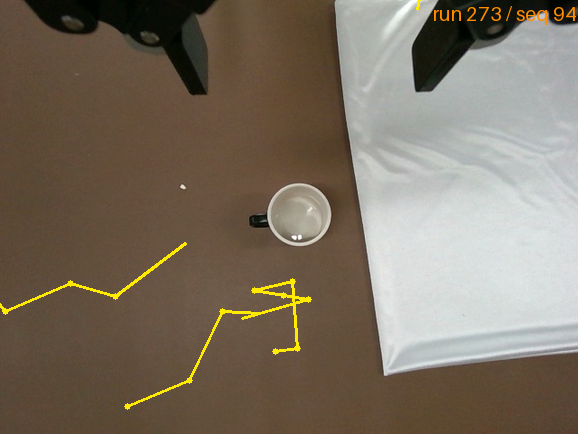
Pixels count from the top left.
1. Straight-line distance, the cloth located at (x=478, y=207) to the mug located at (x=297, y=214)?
12.5 inches
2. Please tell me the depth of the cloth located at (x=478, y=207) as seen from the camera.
24.0 inches
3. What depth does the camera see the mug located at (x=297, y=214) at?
24.0 inches
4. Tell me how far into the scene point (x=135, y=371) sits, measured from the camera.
22.7 inches
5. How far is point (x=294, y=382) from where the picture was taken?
22.6 inches
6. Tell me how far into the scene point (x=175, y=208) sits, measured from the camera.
24.1 inches
